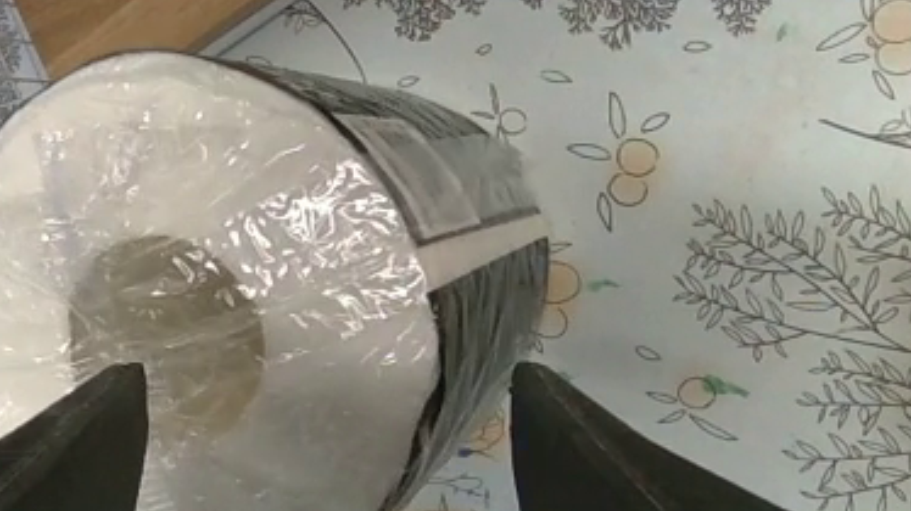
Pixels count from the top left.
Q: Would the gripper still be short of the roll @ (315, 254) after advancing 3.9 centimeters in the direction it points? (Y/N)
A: N
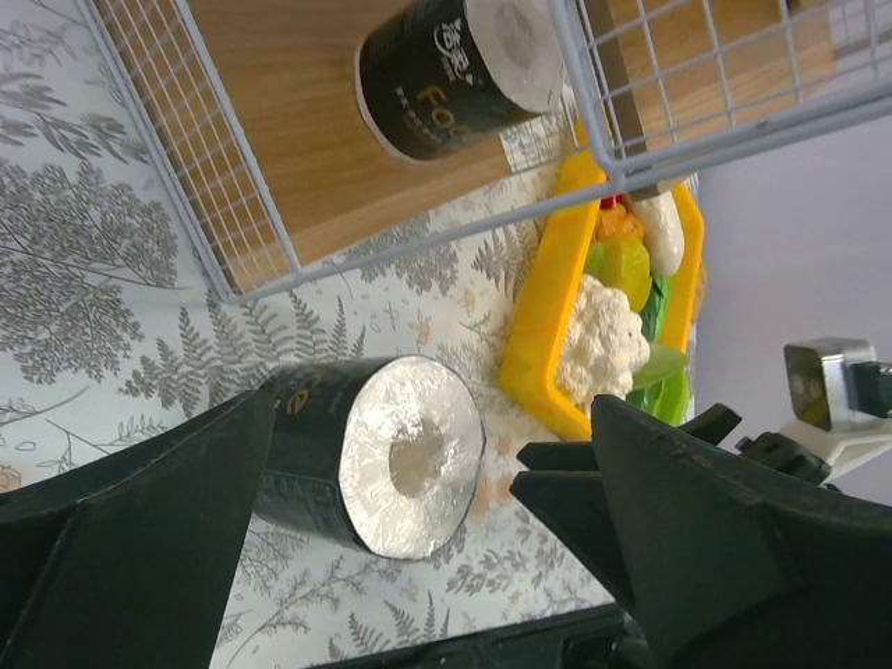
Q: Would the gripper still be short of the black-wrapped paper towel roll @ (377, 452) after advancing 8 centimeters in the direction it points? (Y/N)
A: N
